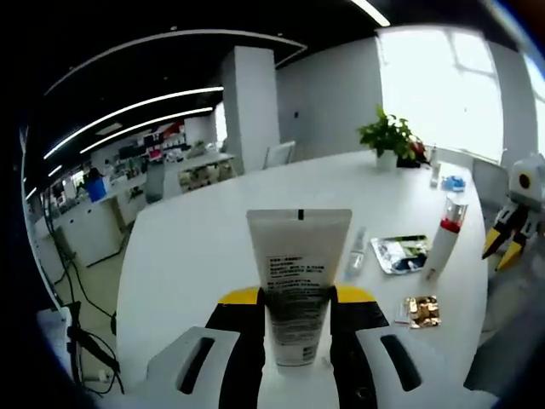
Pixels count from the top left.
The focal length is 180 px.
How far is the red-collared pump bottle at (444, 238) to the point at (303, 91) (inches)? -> About 125.7 inches.
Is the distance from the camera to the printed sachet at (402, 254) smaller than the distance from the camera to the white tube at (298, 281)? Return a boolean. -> False
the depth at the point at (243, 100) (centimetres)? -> About 218.6 centimetres.
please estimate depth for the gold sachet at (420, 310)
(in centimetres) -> About 19.9 centimetres.
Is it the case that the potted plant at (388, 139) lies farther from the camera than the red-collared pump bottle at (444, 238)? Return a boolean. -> True
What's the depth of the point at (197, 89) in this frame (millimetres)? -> About 3230 millimetres.
